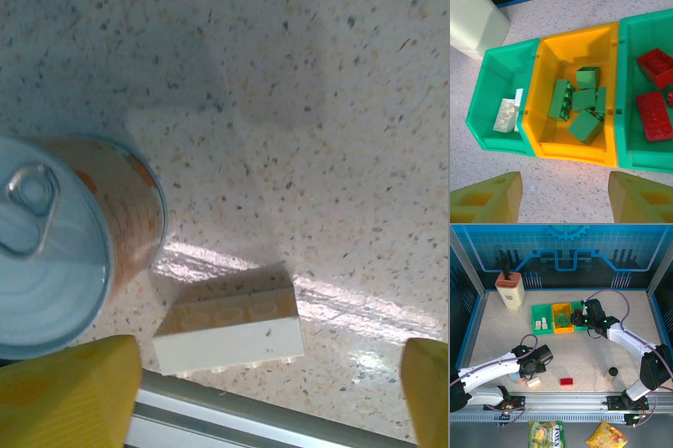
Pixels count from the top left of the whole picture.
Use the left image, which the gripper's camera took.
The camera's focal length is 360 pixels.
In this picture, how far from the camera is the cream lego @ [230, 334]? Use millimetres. Close to 153mm.
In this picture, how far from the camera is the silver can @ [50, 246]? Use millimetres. Close to 117mm.
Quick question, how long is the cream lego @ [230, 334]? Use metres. Maybe 0.063m.
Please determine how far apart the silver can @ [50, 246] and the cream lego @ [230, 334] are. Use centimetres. 7.7cm or so.
